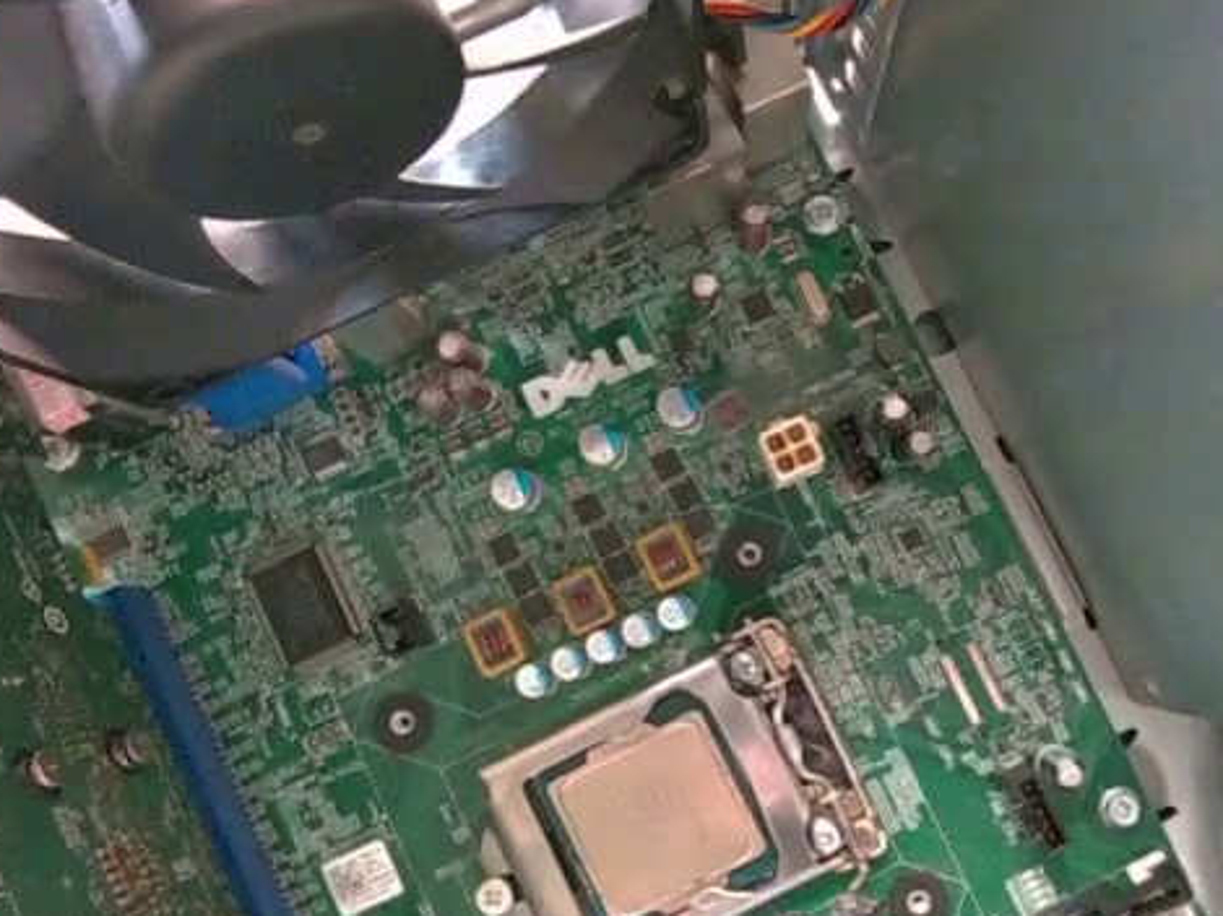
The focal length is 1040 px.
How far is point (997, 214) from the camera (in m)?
0.169
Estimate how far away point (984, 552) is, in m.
0.207
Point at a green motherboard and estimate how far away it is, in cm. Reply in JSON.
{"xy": [961, 568], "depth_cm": 20.7}
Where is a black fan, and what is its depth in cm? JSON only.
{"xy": [287, 74], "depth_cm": 10.1}
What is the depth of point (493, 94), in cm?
14.9
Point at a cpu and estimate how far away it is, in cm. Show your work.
Position in the image: (662, 823)
Edge pixels: (614, 741), (694, 893)
Span in pixels = sqrt((694 - 614)**2 + (893 - 741)**2) = 172 px
True span ~ 3.2 cm
Depth = focal length * true span / span in pixels = 1040 * 3.2 / 172 = 19.3 cm
